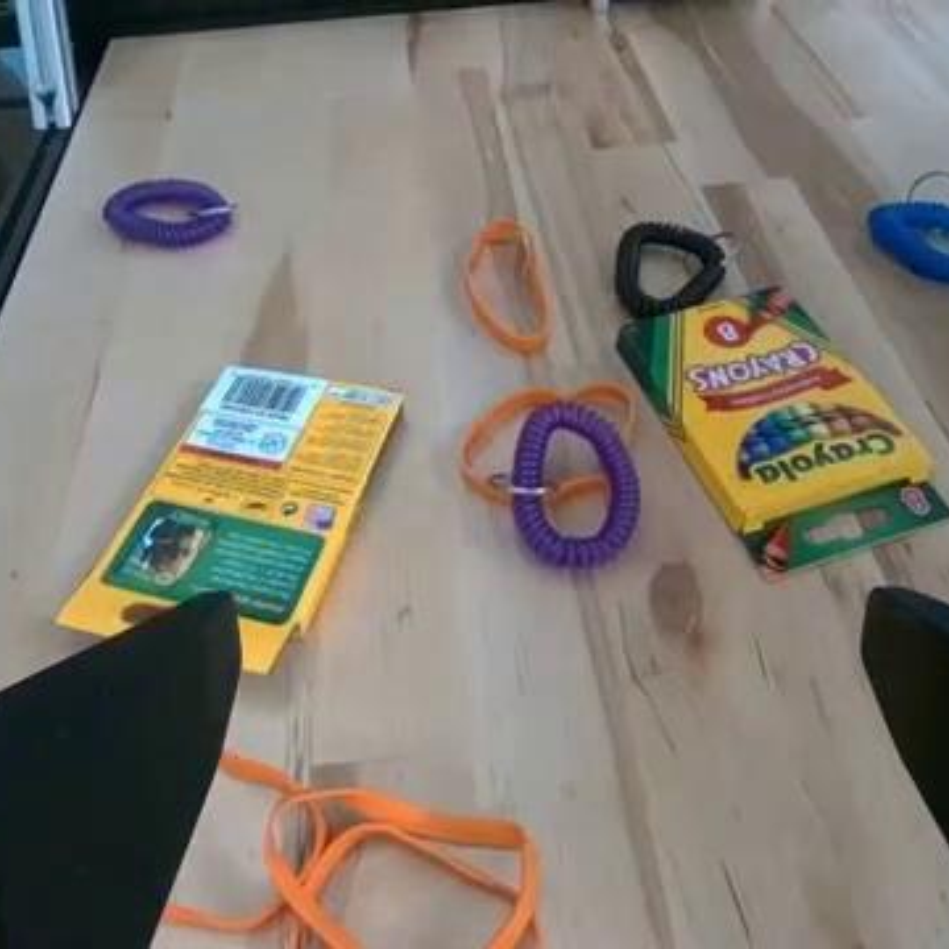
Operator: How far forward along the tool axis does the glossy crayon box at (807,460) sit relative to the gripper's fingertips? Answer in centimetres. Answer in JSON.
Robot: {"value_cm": 16.8}
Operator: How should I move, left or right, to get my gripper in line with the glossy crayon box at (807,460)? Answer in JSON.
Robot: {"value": "right"}
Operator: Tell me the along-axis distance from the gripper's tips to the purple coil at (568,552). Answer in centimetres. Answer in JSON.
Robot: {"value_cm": 14.3}
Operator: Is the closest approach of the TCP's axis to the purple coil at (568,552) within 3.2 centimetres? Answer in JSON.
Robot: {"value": false}
